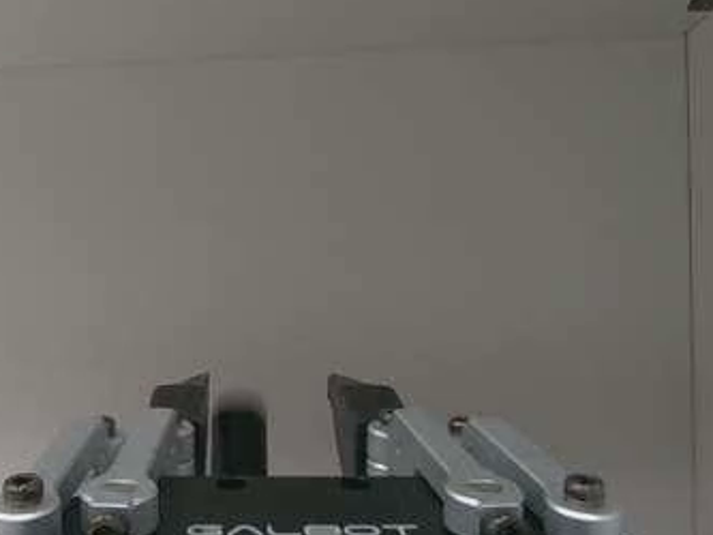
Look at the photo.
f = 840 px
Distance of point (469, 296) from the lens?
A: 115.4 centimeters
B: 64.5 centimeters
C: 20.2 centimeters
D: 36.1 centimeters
D
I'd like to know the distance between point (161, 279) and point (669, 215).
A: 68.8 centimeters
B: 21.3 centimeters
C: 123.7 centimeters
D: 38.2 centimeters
B
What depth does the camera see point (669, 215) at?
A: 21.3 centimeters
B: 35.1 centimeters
B
